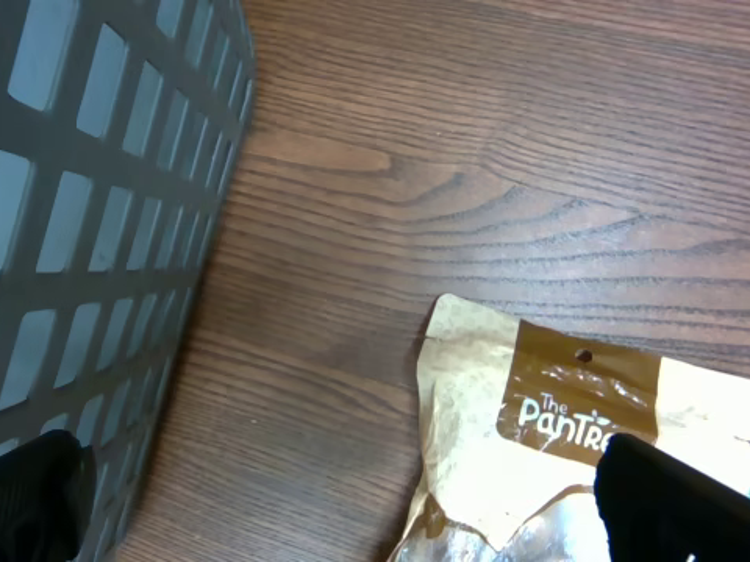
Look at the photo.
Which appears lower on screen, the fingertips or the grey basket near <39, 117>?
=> the fingertips
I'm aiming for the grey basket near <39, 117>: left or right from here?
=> left
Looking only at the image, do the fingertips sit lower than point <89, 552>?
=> no
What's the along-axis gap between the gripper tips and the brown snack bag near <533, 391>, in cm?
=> 12.4
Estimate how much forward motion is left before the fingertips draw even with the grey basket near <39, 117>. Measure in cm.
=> 4.4
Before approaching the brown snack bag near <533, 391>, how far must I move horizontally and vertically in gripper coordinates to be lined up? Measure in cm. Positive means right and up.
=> 9.9, -8.1
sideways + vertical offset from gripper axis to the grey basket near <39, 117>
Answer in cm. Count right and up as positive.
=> -6.2, 5.6
